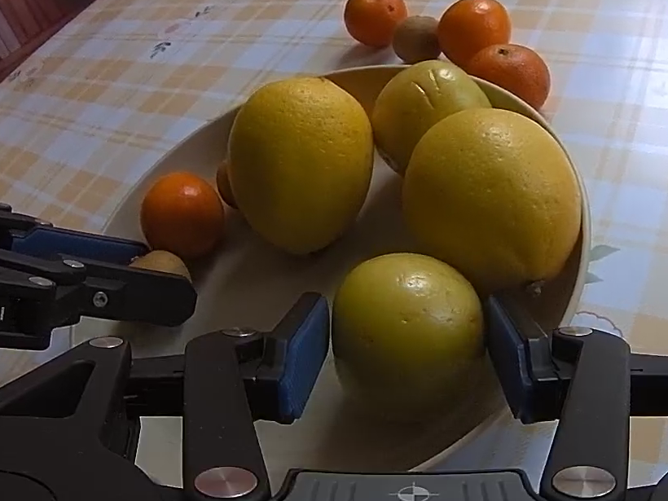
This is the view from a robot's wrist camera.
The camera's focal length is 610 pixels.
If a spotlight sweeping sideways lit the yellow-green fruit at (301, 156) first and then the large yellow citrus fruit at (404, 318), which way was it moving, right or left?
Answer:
right
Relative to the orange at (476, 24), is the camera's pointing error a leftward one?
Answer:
yes
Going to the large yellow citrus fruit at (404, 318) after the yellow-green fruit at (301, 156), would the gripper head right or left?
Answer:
right
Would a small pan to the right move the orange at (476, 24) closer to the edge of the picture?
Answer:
no
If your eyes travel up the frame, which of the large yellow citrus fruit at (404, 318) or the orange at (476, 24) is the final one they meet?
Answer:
the orange
